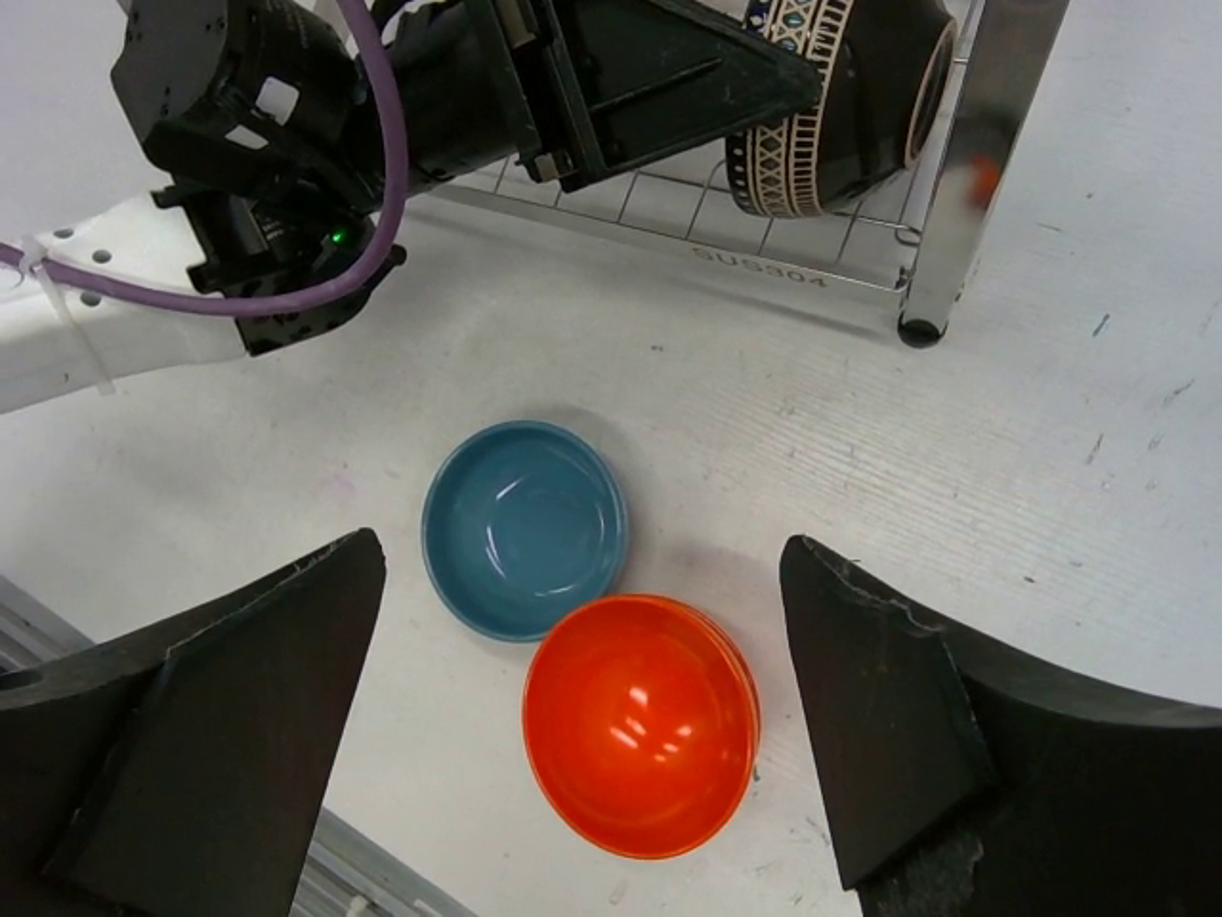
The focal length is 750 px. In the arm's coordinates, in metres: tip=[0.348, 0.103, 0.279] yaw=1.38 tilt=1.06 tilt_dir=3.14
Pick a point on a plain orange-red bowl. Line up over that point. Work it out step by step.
Plain orange-red bowl: pixel (638, 705)
Where the gripper would land: (756, 569)
Gap right in the image ≈ -0.049 m
Gap up in the image ≈ -0.064 m
Image right, in the arm's axes = (cos(yaw), sin(yaw)) = (cos(1.38), sin(1.38)) = (0.190, 0.982)
Image up, in the arm's axes = (-sin(yaw), cos(yaw)) = (-0.982, 0.190)
Move = gap right × image right + gap up × image up = -0.049 × (0.190, 0.982) + (-0.064) × (-0.982, 0.190) = (0.054, -0.060) m
Target = tip + move = (0.348, 0.103) + (0.054, -0.060) = (0.402, 0.043) m
Distance to move = √(0.054² + (-0.060)²) = 0.081 m
Lined up already (within 0.02 m)? 0.081 ≥ 0.02, so no
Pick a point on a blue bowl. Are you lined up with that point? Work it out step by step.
Blue bowl: pixel (524, 530)
Where the gripper would land: (756, 569)
Gap right in the image ≈ -0.133 m
Gap up in the image ≈ 0.022 m
Image right, in the arm's axes = (cos(yaw), sin(yaw)) = (cos(1.38), sin(1.38)) = (0.190, 0.982)
Image up, in the arm's axes = (-sin(yaw), cos(yaw)) = (-0.982, 0.190)
Move = gap right × image right + gap up × image up = -0.133 × (0.190, 0.982) + 0.022 × (-0.982, 0.190) = (-0.047, -0.126) m
Target = tip + move = (0.348, 0.103) + (-0.047, -0.126) = (0.301, -0.023) m
Distance to move = √((-0.047)² + (-0.126)²) = 0.134 m
Lined up (within 0.02 m)? 0.134 ≥ 0.02, so no
